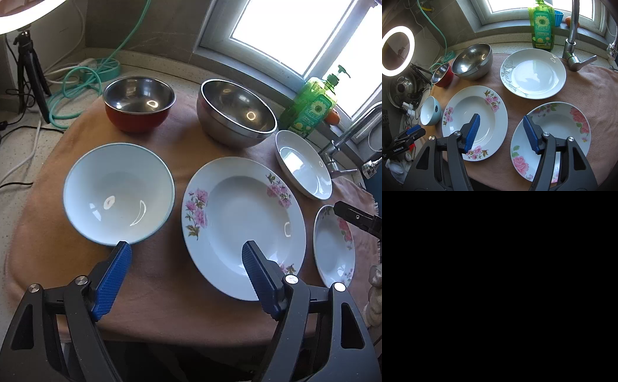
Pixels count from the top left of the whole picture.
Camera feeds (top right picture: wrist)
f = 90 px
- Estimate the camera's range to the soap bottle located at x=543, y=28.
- 22.2 centimeters
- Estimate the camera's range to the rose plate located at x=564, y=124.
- 15.7 centimeters
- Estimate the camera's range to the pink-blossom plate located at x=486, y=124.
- 21.2 centimeters
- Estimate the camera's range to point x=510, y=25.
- 34.6 centimeters
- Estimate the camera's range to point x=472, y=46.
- 29.3 centimeters
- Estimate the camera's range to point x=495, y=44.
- 43.2 centimeters
